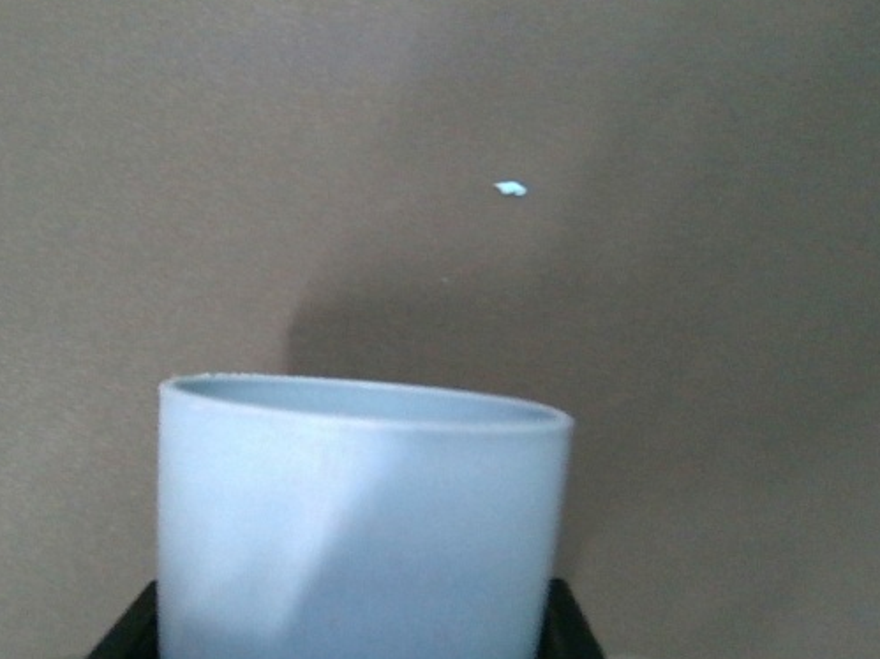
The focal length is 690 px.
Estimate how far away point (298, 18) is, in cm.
16.9
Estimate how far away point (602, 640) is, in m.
0.197
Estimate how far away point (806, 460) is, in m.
0.194
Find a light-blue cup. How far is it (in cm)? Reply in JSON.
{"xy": [358, 531], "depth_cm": 9.8}
